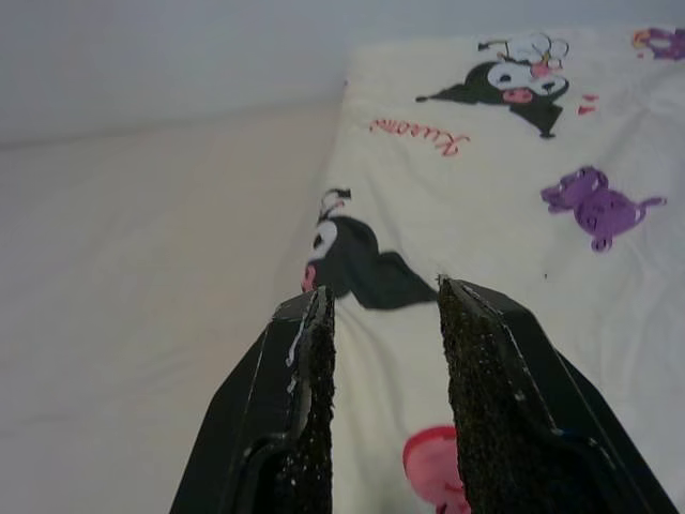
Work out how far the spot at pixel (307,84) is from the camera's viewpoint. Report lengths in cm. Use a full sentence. The spot at pixel (307,84) is at a depth of 85.1 cm.
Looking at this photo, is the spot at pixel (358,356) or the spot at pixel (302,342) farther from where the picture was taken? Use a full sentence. Checking the spot at pixel (358,356) against the spot at pixel (302,342), the farther from the camera turns out to be the spot at pixel (358,356).
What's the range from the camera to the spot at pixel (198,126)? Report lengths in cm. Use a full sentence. From the look of it, the spot at pixel (198,126) is 87.4 cm from the camera.
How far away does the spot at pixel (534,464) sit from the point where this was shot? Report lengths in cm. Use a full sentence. Along the camera's viewing axis, the spot at pixel (534,464) is 6.2 cm out.
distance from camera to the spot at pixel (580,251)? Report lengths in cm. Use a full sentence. Along the camera's viewing axis, the spot at pixel (580,251) is 41.0 cm out.
